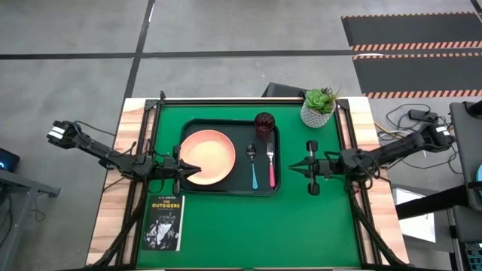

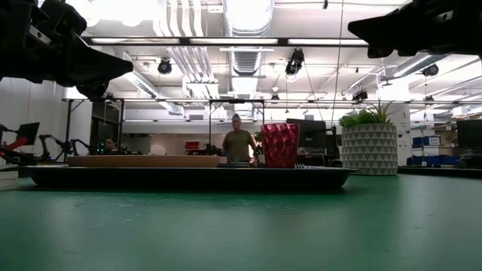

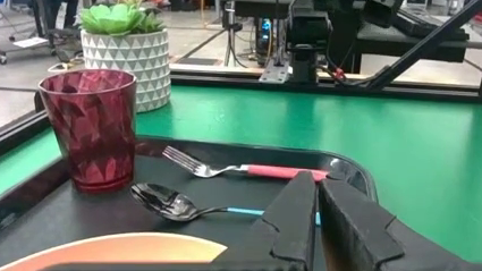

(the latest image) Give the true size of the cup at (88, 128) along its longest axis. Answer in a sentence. Taking its longest dimension, the cup at (88, 128) measures about 14.6 centimeters.
